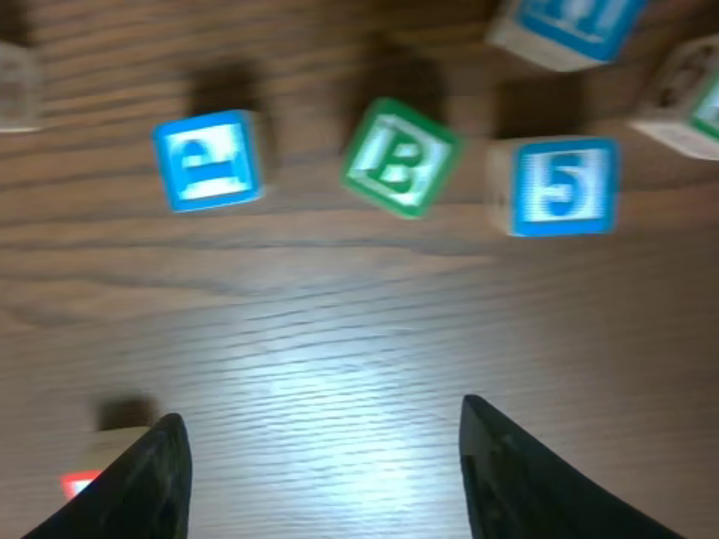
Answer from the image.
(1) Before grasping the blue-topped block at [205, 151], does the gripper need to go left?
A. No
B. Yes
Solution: B
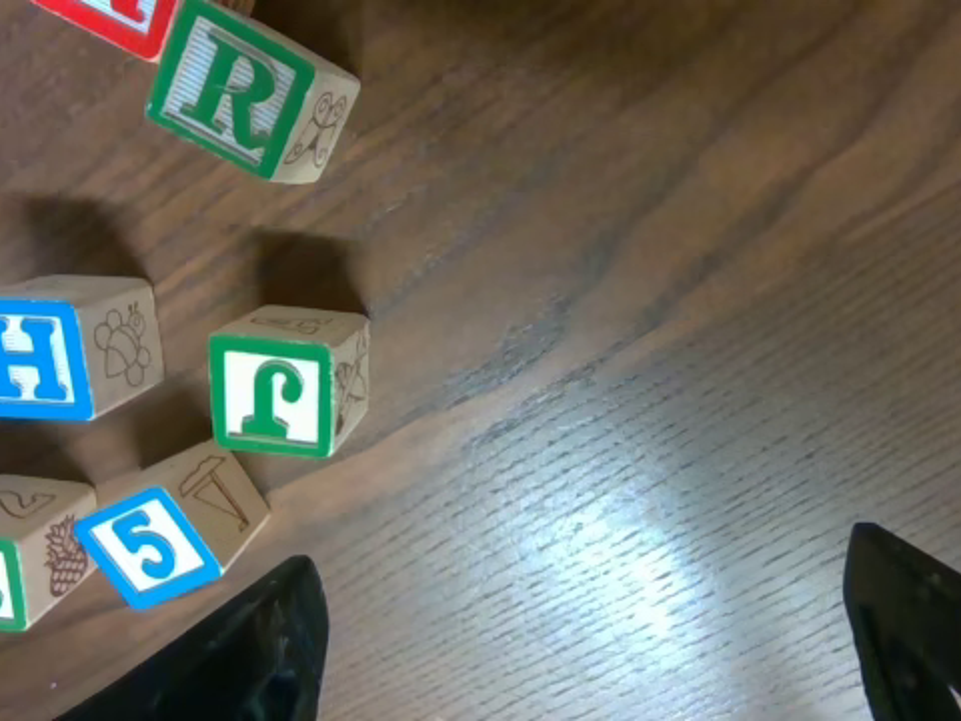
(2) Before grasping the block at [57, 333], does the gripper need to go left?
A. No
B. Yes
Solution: B
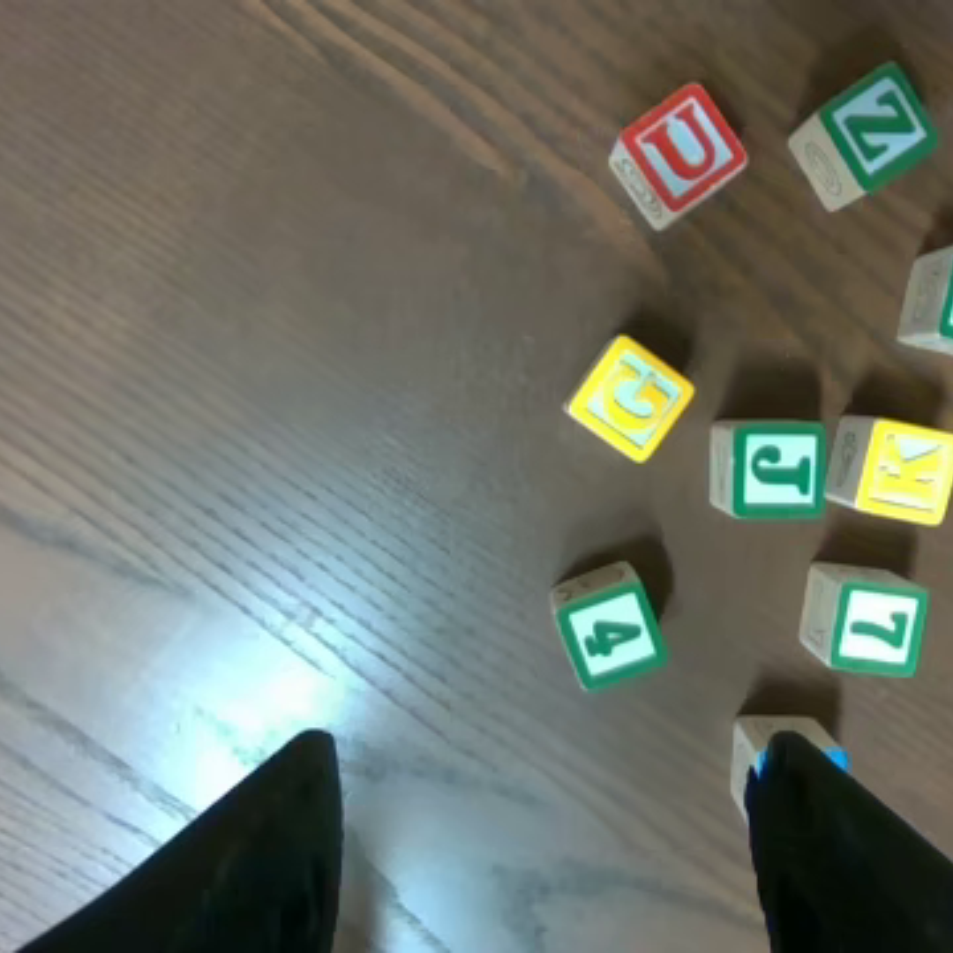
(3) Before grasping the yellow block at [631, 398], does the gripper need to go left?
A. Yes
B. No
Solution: B
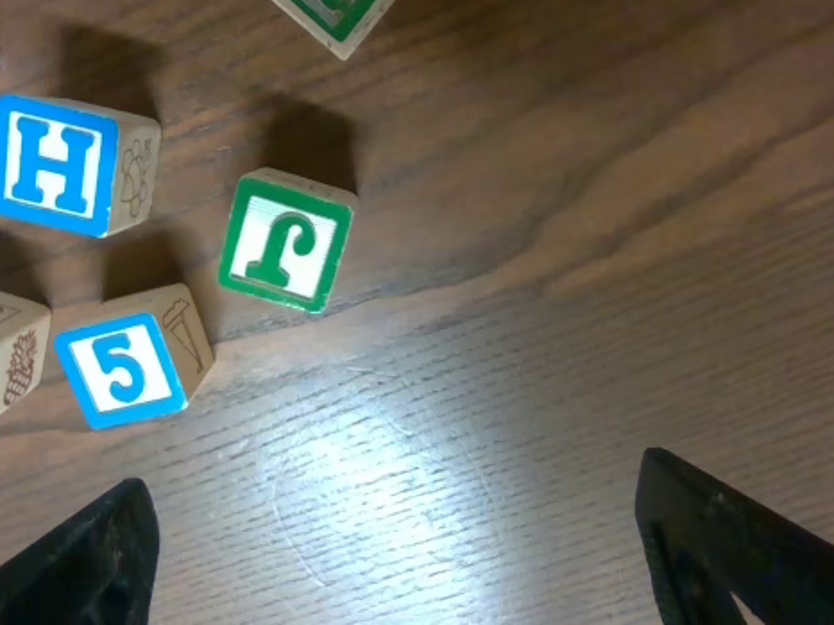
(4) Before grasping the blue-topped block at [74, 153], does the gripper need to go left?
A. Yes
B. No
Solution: A
